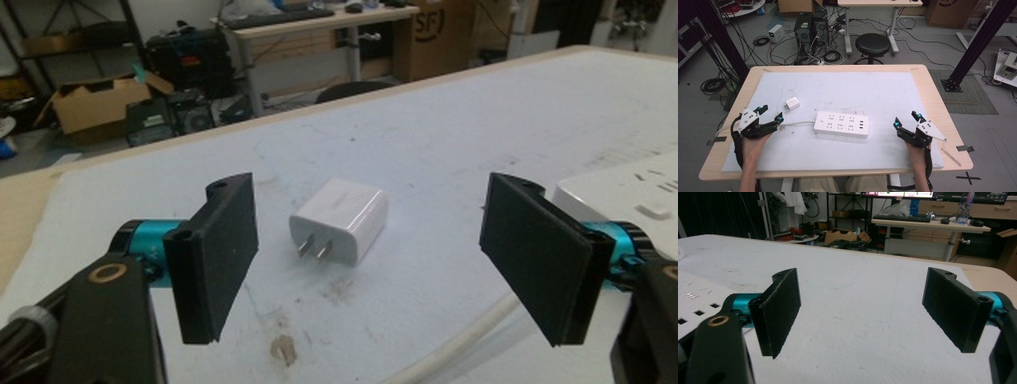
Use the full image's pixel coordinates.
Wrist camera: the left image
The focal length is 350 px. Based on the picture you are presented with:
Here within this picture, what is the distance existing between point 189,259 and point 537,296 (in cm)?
7.9

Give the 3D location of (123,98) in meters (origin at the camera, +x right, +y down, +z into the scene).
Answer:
(-1.187, -0.515, 1.899)

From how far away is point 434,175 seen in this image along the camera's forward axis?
0.29m

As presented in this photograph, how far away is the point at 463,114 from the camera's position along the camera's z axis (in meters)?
0.39

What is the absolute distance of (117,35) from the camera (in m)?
2.27

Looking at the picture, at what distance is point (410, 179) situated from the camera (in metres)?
0.28

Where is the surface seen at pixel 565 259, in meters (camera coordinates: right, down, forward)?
(0.048, 0.014, 0.073)

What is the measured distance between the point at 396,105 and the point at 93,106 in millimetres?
2025

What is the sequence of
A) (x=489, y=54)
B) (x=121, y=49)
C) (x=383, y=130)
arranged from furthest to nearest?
(x=489, y=54) > (x=121, y=49) > (x=383, y=130)

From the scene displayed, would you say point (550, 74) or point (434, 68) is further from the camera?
point (434, 68)

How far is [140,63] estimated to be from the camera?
2.38 meters

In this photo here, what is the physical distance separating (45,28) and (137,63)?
0.62 m

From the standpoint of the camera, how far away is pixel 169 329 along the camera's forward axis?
18.1 cm

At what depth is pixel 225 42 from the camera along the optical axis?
7.668 ft

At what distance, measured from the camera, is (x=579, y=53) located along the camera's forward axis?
22.46 inches

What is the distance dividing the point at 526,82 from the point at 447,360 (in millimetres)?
437

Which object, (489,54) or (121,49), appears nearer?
(121,49)

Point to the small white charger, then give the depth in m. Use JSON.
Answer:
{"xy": [341, 218], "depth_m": 0.203}
